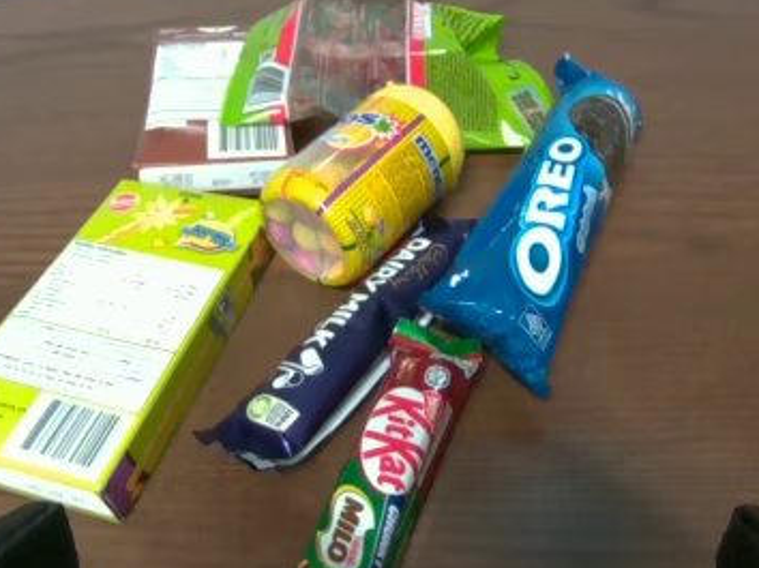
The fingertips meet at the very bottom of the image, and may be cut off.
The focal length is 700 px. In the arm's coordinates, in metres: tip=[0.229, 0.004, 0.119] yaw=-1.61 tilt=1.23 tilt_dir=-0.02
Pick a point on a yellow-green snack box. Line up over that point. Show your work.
Yellow-green snack box: at (52, 419)
Going straight down, the gripper lands: below the image
Gap right in the image ≈ -0.123 m
Gap up in the image ≈ 0.093 m
Image right, in the arm's axes = (cos(yaw), sin(yaw)) = (cos(-1.61), sin(-1.61)) = (-0.039, -0.999)
Image up, in the arm's axes = (-sin(yaw), cos(yaw)) = (0.999, -0.039)
Move = gap right × image right + gap up × image up = -0.123 × (-0.039, -0.999) + 0.093 × (0.999, -0.039) = (0.098, 0.119) m
New position = tip + move = (0.229, 0.004) + (0.098, 0.119) = (0.327, 0.123) m
Length of the move = √(0.098² + 0.119²) = 0.154 m
Lined up to begin with (within 0.02 m)? 0.154 ≥ 0.02, so no
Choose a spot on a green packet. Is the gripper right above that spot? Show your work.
Green packet: at (344, 43)
Going straight down, the gripper lands: below the image
Gap right in the image ≈ -0.033 m
Gap up in the image ≈ 0.335 m
Image right, in the arm's axes = (cos(yaw), sin(yaw)) = (cos(-1.61), sin(-1.61)) = (-0.039, -0.999)
Image up, in the arm's axes = (-sin(yaw), cos(yaw)) = (0.999, -0.039)
Move = gap right × image right + gap up × image up = -0.033 × (-0.039, -0.999) + 0.335 × (0.999, -0.039) = (0.336, 0.020) m
New position = tip + move = (0.229, 0.004) + (0.336, 0.020) = (0.565, 0.024) m
Length of the move = √(0.336² + 0.020²) = 0.337 m
Lined up (within 0.02 m)? 0.337 ≥ 0.02, so no
